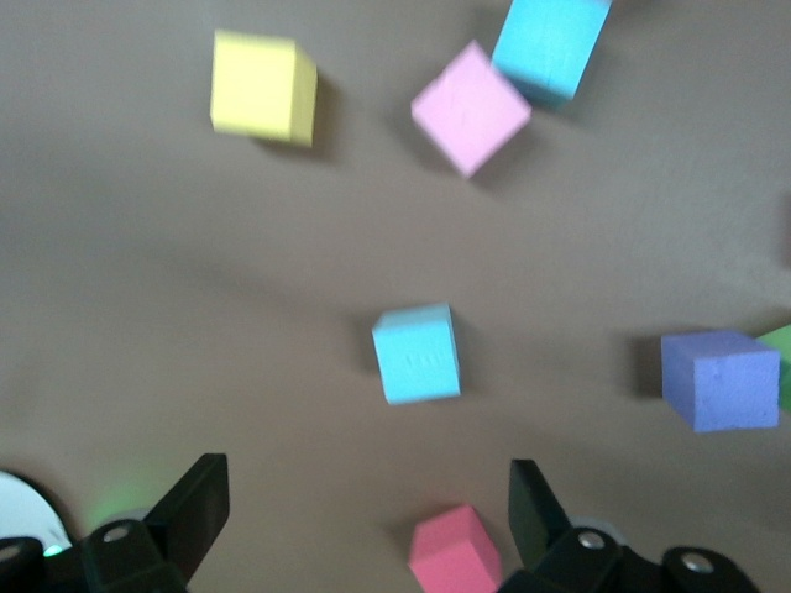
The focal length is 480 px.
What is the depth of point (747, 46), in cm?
36.0
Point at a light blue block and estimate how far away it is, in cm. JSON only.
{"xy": [417, 355], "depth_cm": 37.2}
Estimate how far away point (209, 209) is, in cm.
42.7
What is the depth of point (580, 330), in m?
0.418
